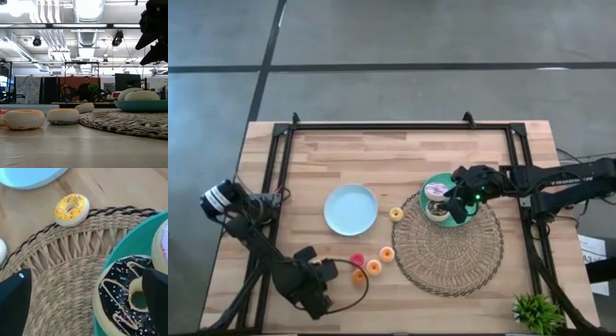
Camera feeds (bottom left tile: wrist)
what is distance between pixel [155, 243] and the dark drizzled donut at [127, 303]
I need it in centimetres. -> approx 5.5 cm
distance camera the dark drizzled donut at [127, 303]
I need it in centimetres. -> Maybe 19.0 cm.
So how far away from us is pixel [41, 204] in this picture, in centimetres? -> Somewhere near 32.5 cm.
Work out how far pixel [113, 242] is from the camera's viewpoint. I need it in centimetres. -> Looks like 26.0 cm.
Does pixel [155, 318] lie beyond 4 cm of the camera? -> yes
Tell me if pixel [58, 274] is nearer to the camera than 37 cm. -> yes
